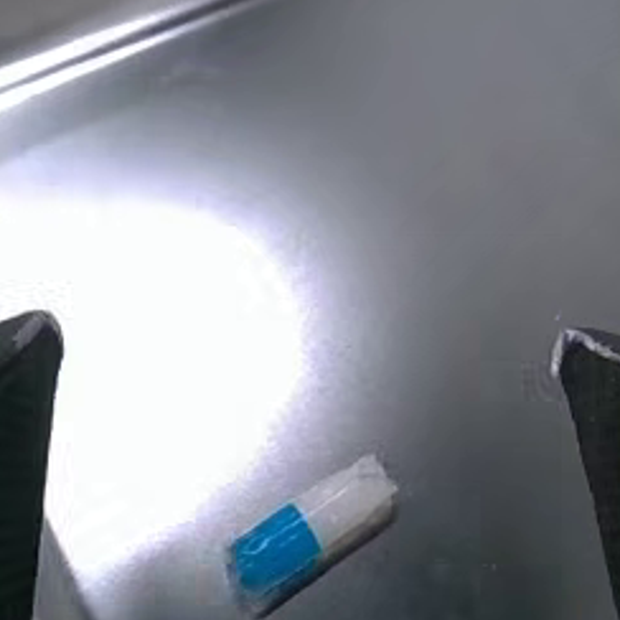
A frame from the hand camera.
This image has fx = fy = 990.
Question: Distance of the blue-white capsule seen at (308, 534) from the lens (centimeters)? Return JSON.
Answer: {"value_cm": 13.2}

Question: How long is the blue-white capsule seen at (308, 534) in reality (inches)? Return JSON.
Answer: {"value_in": 1.0}

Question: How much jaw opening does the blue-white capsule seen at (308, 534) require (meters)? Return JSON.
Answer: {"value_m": 0.010}

